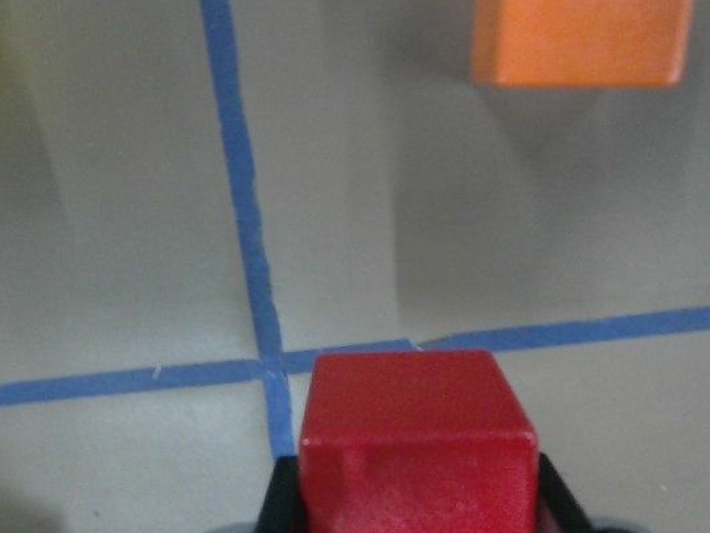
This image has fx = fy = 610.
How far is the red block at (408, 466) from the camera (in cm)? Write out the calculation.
Real span ≈ 4.9 cm
Opposite edges: (299, 466), (538, 466)
Span in the image = 538 − 299 = 239 px
Distance from the camera = focal length × real span ÷ span in the image = 610 × 4.9 ÷ 239 = 12.5 cm
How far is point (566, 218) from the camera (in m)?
0.221
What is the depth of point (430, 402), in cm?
13.5
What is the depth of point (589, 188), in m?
0.217
